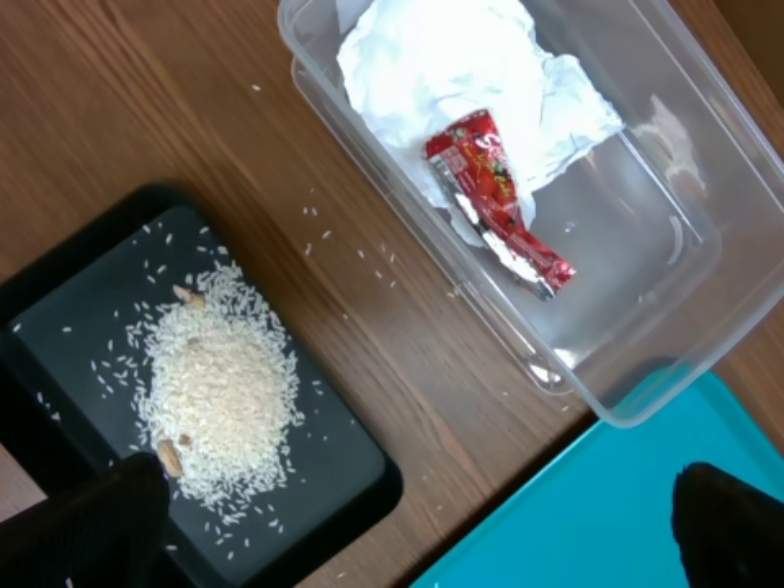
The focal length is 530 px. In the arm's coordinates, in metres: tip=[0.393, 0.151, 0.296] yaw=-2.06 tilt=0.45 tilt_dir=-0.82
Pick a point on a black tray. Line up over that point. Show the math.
Black tray: pixel (20, 374)
Spot straight below the gripper: (358, 329)
Gap right in the image ≈ -0.233 m
Gap up in the image ≈ -0.031 m
Image right, in the arm's axes = (cos(yaw), sin(yaw)) = (cos(-2.06), sin(-2.06)) = (-0.470, -0.883)
Image up, in the arm's axes = (-sin(yaw), cos(yaw)) = (0.883, -0.470)
Move = gap right × image right + gap up × image up = -0.233 × (-0.470, -0.883) + (-0.031) × (0.883, -0.470) = (0.082, 0.220) m
Goal = tip + move = (0.393, 0.151) + (0.082, 0.220) = (0.475, 0.371) m
Distance to move = √(0.082² + 0.220²) = 0.235 m
Lined up before moving (within 0.02 m)? 0.235 ≥ 0.02, so no
